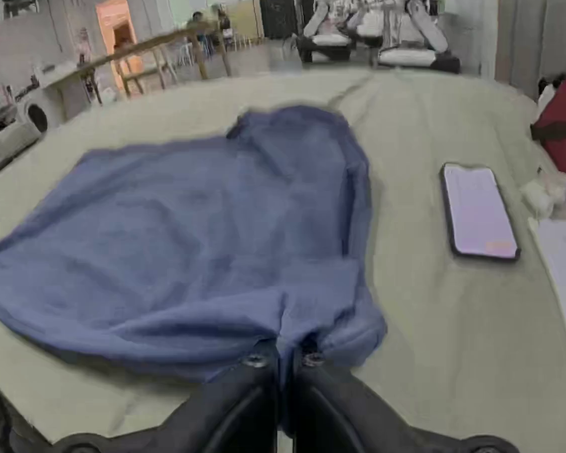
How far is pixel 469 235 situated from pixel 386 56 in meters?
2.311

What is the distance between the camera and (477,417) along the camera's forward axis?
13.5 centimetres

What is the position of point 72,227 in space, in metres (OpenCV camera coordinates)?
(-0.306, 0.003, 0.341)

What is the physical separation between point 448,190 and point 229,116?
498 millimetres

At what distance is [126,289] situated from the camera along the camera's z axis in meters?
0.250

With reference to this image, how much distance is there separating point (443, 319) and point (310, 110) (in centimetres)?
37.4

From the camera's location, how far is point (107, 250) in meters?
0.296

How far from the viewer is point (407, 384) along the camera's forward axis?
16.8 centimetres

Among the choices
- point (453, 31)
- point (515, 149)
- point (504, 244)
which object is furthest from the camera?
point (453, 31)

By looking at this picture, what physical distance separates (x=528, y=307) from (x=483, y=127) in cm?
40.5

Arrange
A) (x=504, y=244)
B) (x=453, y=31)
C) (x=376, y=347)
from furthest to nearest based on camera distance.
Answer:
(x=453, y=31) → (x=504, y=244) → (x=376, y=347)

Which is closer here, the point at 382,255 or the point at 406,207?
the point at 382,255

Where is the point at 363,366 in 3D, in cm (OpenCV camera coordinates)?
(5.4, 9.4, 17.2)

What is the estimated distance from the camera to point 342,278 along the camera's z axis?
0.762 feet

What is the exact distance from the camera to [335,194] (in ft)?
1.018

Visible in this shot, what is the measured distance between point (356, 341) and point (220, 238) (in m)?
0.184

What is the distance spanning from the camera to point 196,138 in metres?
0.530

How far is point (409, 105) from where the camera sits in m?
0.557

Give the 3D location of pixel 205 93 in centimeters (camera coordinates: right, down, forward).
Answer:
(-26.3, -45.0, 87.8)

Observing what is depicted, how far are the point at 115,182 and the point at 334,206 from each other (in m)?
0.370

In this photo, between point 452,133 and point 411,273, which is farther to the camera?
point 452,133

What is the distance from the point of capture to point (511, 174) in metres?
0.321

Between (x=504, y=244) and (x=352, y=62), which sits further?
(x=352, y=62)
